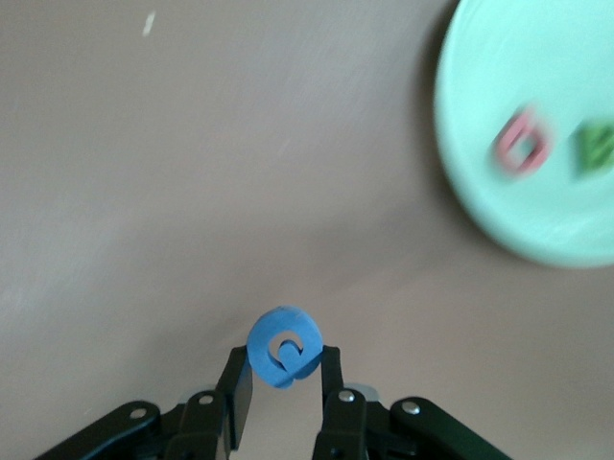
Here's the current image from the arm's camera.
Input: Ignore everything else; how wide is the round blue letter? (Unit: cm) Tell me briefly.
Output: The estimated width of the round blue letter is 3cm.
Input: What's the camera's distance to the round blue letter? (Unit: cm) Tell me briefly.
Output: The round blue letter is at a depth of 15cm.
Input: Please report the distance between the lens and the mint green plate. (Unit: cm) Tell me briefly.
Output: From the lens, the mint green plate is about 21cm away.
